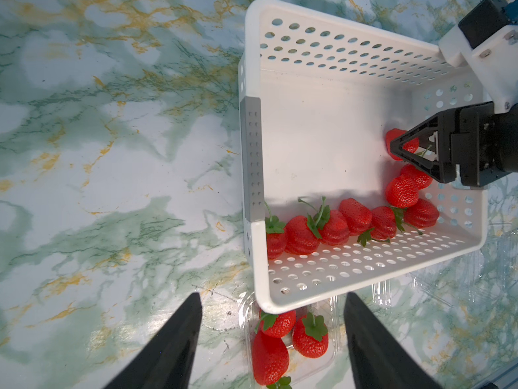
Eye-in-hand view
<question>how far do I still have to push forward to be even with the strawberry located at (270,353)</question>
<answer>Approximately 6.4 cm.</answer>
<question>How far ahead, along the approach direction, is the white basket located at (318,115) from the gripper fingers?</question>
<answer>Approximately 21.0 cm.</answer>
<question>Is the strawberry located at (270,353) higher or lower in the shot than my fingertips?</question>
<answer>Lower.</answer>
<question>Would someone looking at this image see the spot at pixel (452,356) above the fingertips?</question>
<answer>No.</answer>
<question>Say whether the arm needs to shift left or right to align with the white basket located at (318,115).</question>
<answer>Right.</answer>
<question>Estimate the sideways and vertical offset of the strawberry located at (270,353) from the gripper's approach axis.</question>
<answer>0.2 cm to the right and 16.1 cm down.</answer>
